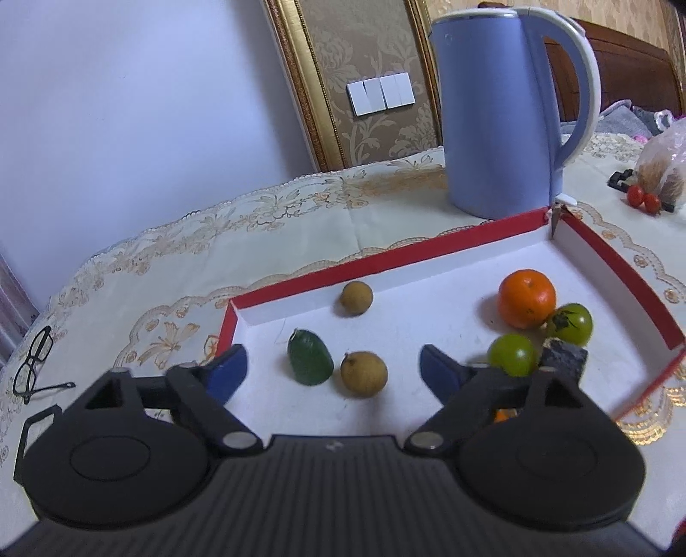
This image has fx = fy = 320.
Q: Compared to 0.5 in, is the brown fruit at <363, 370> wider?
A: Yes.
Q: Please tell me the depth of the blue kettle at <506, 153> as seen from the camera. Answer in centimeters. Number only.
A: 27.2
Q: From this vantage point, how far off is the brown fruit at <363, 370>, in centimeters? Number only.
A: 18.7
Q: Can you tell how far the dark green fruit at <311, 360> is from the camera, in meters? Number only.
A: 0.205
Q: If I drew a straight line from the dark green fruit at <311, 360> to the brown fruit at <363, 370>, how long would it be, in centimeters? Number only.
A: 3.7
